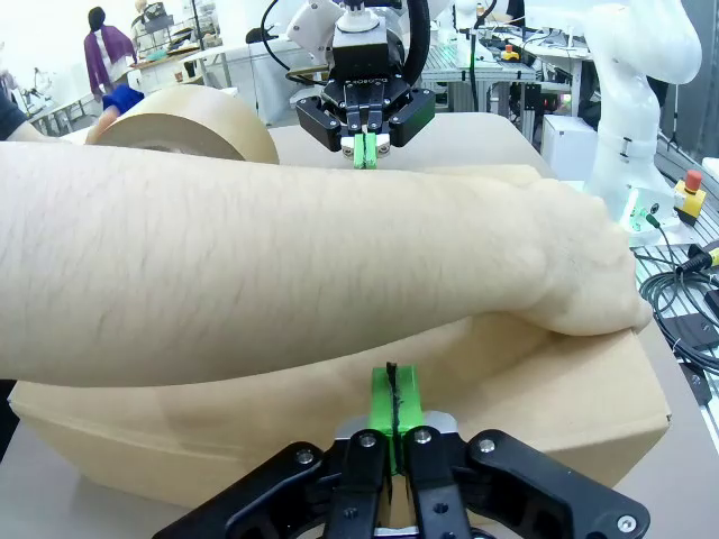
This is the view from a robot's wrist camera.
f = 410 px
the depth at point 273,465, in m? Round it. Estimated at 0.09 metres.
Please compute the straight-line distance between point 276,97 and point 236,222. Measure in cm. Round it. About 385 centimetres apart.
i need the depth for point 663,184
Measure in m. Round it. Roughly 0.59 metres.
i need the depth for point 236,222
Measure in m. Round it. 0.11 metres, roughly.
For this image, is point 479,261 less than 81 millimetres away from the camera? nope
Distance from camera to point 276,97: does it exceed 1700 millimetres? yep
